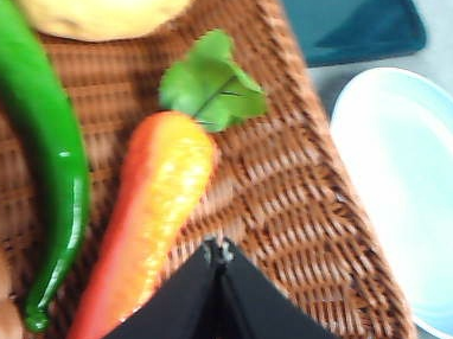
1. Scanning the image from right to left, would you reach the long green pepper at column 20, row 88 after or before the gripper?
After
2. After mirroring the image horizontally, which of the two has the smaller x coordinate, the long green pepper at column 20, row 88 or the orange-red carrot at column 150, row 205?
The orange-red carrot
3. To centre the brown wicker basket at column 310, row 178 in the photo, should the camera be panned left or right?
Right
